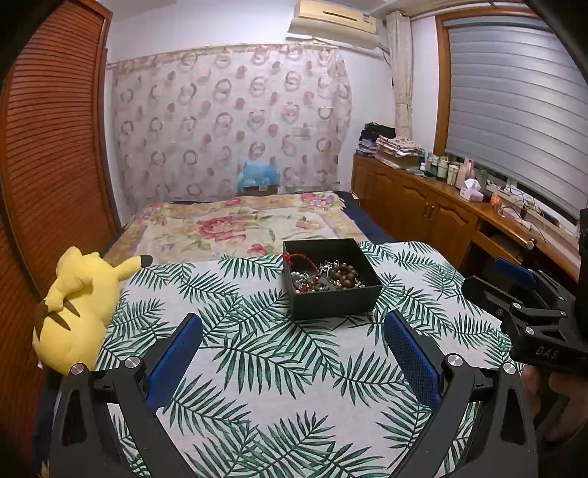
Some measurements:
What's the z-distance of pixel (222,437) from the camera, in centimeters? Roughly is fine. 17
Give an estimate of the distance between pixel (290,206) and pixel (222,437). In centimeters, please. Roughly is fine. 133
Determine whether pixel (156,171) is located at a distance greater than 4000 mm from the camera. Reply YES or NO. NO
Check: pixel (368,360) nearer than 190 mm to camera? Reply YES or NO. NO
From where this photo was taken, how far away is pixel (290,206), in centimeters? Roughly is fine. 141
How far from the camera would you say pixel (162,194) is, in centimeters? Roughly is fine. 188
